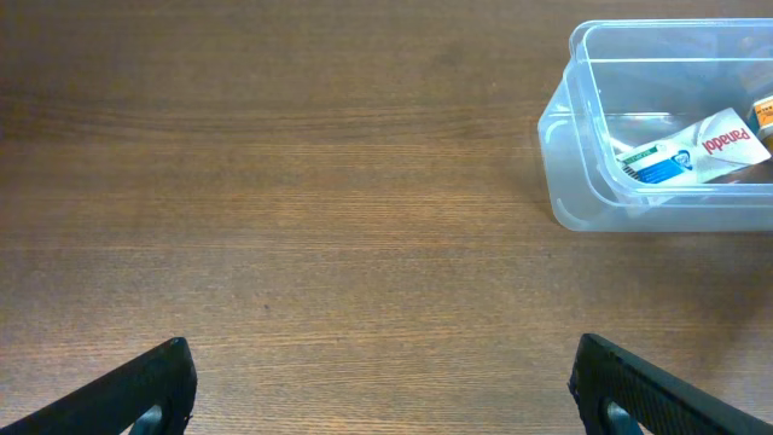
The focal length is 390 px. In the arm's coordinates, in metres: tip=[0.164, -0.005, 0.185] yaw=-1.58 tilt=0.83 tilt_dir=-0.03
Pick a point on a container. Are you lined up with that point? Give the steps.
Container: pixel (658, 71)
Where the gripper would land if lowered straight down: (379, 367)
Error right in the picture ≈ 0.220 m
Error up in the picture ≈ 0.223 m
Picture right, in the arm's axes = (cos(yaw), sin(yaw)) = (cos(-1.58), sin(-1.58)) = (-0.009, -1.000)
Picture up, in the arm's axes = (-sin(yaw), cos(yaw)) = (1.000, -0.009)
Move = error right · picture right + error up · picture up = 0.220 · (-0.009, -1.000) + 0.223 · (1.000, -0.009) = (0.221, -0.222) m
Target = tip + move = (0.164, -0.005) + (0.221, -0.222) = (0.385, -0.227) m
Length of the move = √(0.221² + (-0.222)²) = 0.313 m
Lined up (within 0.02 m)? 0.313 ≥ 0.02, so no
